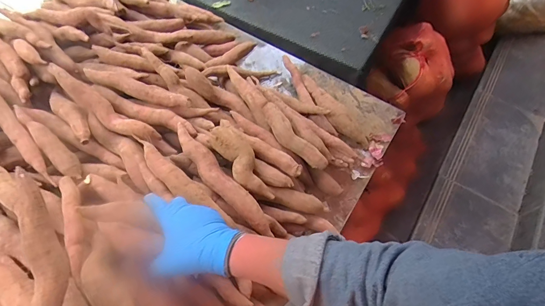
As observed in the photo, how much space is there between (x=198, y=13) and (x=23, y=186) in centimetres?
62.9

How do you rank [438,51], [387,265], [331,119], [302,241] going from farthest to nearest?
[438,51]
[331,119]
[302,241]
[387,265]

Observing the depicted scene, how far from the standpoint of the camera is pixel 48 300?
0.329m

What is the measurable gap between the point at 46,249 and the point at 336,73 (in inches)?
30.15

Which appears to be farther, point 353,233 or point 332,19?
point 353,233

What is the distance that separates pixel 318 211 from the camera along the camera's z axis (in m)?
0.621

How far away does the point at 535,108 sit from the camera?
169.0 centimetres

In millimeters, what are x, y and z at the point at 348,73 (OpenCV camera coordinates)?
(206, -217, 883)

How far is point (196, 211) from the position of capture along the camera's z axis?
440mm

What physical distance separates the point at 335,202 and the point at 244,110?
0.273m

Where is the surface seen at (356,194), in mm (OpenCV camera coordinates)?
(176, 87, 683)

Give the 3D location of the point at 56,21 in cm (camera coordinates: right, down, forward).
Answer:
(-45.6, -27.7, 68.3)

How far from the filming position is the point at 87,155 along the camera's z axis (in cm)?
62.2

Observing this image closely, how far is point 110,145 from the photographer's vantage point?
2.023 feet

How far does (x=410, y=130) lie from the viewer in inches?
58.90

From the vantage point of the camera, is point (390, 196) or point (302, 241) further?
point (390, 196)

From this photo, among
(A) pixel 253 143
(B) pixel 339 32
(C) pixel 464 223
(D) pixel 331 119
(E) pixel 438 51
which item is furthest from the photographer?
(C) pixel 464 223

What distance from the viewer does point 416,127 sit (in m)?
1.515

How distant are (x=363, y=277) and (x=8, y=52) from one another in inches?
29.60

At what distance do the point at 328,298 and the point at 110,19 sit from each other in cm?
70.6

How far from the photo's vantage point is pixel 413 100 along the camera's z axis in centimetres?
123.5

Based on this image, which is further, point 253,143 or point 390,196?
point 390,196

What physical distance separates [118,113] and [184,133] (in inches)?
5.95
